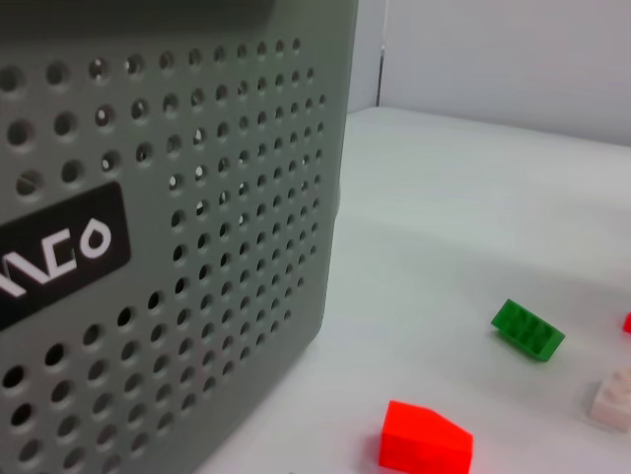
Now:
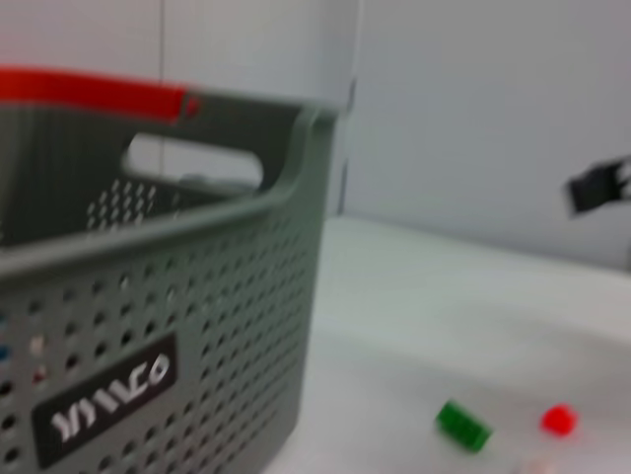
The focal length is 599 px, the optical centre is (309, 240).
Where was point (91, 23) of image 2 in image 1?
out of view
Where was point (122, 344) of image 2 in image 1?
[21, 194]
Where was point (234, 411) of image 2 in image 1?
[229, 308]
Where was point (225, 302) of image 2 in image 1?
[202, 149]
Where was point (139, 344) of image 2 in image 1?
[52, 197]
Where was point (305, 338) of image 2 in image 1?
[327, 220]
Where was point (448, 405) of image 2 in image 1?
[506, 306]
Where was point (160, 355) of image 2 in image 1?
[93, 221]
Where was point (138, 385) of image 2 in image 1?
[59, 262]
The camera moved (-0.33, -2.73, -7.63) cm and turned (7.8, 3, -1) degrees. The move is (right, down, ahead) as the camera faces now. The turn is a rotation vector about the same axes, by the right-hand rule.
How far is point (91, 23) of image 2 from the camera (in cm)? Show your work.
Same point in image 1: out of view, so can't triangulate
Depth by eye ~ 47.2 cm
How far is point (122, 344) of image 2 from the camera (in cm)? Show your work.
Same point in image 1: (21, 194)
Lens distortion: small
Corrected for the turn = (21, 194) rotated by (-7.8, -3, 1) degrees = (-18, 270)
Disparity in x = -18 - 122 = -140 px
Pixels from centre = -18 - 309 = -327 px
Depth = (focal length * move right - pixels from centre * move ahead) / disparity = (599 * (-0.33) - (-327) * (-7.63)) / (-140) = (-197.67 - 2495.01) / (-140) = -2692.68 / (-140) = 19.2 cm
